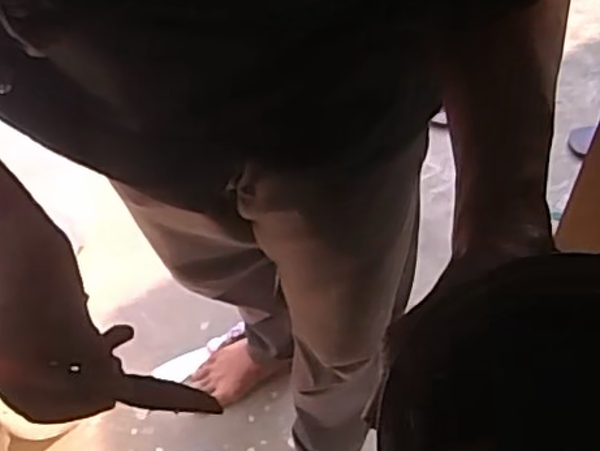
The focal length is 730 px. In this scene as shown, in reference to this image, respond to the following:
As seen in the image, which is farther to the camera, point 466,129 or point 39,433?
point 39,433

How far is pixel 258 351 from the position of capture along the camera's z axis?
1.197 metres

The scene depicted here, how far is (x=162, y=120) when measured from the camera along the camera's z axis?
1.491 feet

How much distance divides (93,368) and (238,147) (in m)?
0.170

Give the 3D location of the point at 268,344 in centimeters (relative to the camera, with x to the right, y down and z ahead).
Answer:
(-5.0, 19.1, 117.9)

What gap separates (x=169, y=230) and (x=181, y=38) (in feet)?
1.091

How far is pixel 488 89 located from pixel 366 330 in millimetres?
432

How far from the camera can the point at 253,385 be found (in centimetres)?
123.8

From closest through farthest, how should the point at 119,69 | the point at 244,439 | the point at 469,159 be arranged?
the point at 469,159
the point at 119,69
the point at 244,439

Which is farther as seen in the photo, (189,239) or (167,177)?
(189,239)

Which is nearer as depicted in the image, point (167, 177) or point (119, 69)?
point (119, 69)

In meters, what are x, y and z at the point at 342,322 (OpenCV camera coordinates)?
(0.043, 0.096, 0.728)

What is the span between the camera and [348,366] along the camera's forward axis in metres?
0.807

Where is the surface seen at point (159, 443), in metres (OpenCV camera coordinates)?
(-0.229, 0.355, 1.204)

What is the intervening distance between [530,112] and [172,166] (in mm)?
262

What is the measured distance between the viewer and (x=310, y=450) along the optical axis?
1.091 m

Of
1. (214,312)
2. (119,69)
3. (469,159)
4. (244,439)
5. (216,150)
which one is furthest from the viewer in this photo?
(214,312)

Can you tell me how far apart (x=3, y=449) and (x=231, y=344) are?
1.306 feet

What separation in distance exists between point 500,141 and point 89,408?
0.926 feet

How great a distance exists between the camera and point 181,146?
48.9cm

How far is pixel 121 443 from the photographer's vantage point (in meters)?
1.203

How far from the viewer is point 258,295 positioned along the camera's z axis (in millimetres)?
1026

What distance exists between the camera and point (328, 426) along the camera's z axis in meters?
1.044
